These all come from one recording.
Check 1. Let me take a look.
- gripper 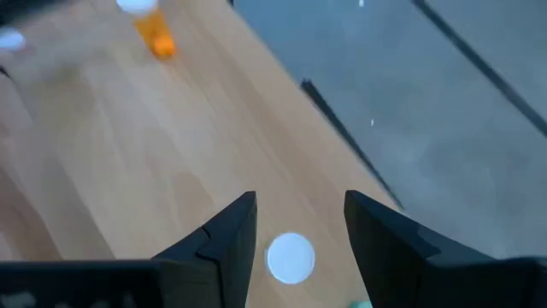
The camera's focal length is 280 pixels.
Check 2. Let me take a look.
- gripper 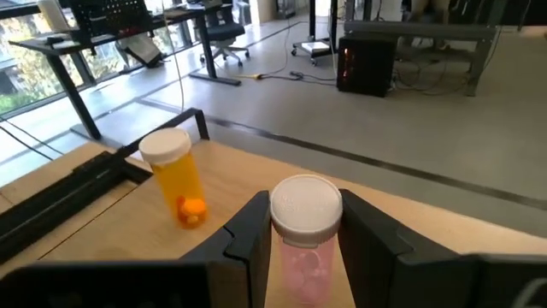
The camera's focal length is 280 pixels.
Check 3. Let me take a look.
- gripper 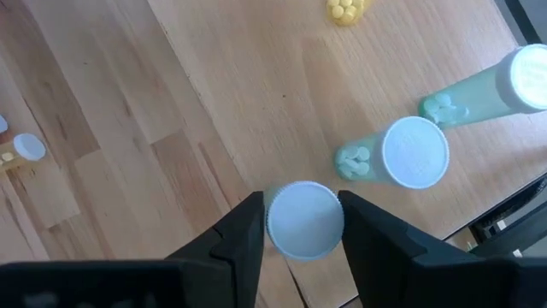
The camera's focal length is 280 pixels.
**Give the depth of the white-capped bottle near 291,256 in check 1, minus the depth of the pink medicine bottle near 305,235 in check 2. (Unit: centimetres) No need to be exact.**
6

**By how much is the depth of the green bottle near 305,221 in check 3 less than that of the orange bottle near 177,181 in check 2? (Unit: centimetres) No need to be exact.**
7

